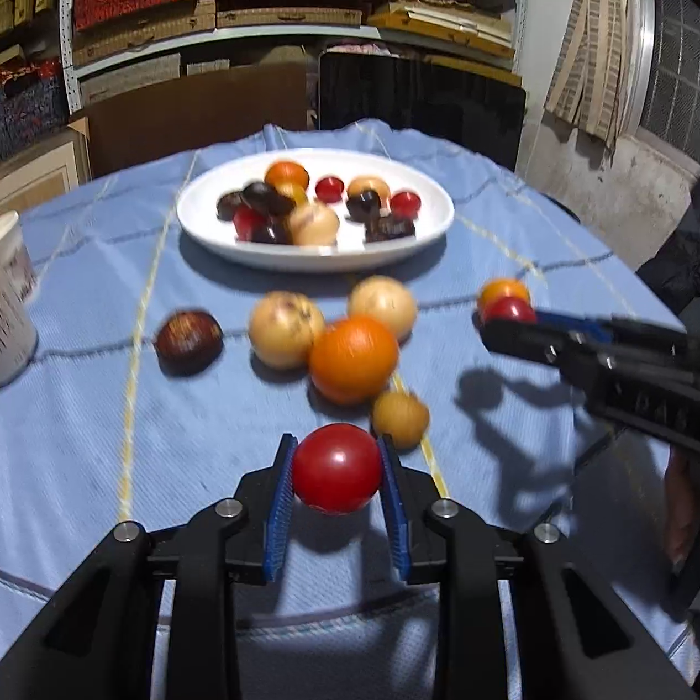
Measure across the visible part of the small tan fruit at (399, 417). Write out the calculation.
Physical size: about 2.8 cm
Opposite edges: (375, 401), (423, 434)
Size in the image = sqrt((423 - 375)^2 + (434 - 401)^2) = 58 px
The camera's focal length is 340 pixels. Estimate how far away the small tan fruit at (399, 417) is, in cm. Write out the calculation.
Distance = focal length * physical size / size in the image = 340 * 2.8 / 58 = 16.4 cm
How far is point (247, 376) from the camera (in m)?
0.190
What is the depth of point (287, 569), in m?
0.127
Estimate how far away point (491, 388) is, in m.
0.192
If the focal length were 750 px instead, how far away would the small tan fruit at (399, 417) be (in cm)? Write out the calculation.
Distance = focal length * physical size / size in the image = 750 * 2.8 / 58 = 36.2 cm
